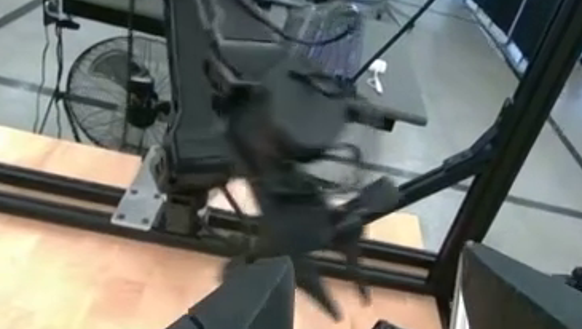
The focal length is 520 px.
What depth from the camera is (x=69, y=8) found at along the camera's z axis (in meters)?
1.031

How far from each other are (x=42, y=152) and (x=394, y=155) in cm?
217.8

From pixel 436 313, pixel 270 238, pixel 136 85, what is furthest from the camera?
pixel 136 85

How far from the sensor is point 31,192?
27.64 inches

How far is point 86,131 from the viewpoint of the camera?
1.948m

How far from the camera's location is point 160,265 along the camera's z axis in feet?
2.120

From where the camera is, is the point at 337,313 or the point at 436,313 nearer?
the point at 337,313

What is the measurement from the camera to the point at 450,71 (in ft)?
13.318

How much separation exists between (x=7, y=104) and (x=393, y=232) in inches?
86.45

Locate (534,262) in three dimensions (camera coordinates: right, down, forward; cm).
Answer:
(109.1, 43.9, 222.2)

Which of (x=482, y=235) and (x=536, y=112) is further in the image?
(x=482, y=235)

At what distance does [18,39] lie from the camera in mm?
2960

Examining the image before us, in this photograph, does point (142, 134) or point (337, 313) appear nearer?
point (337, 313)

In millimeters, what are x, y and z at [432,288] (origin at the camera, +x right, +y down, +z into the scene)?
(194, 168, 688)

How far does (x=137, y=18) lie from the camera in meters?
1.000

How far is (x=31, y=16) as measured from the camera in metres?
3.234

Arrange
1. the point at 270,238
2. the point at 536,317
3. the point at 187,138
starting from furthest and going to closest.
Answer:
the point at 187,138 → the point at 270,238 → the point at 536,317

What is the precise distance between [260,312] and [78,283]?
1.921ft

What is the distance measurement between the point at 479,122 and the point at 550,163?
53.8 centimetres

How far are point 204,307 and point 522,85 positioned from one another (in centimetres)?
54.1

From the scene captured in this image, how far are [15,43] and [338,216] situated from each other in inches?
118.24

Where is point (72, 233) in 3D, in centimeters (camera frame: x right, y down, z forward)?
(-27.1, 8.7, 66.0)

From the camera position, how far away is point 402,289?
2.261 feet
